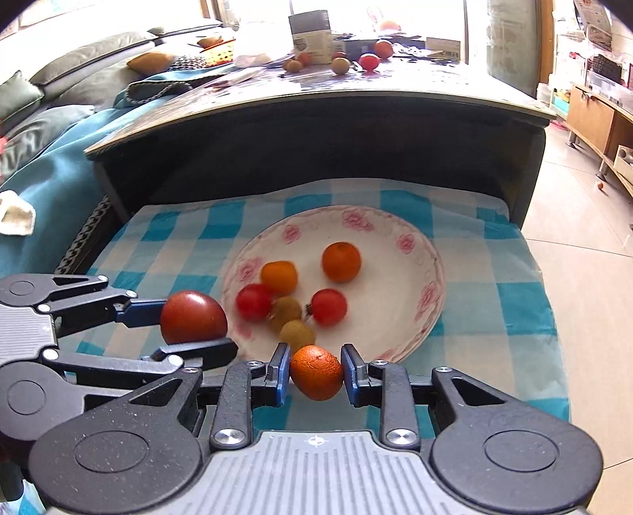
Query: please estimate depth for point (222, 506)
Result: 3.6 cm
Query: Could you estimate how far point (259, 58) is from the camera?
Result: 72.7 cm
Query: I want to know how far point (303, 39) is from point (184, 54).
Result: 93.4 cm
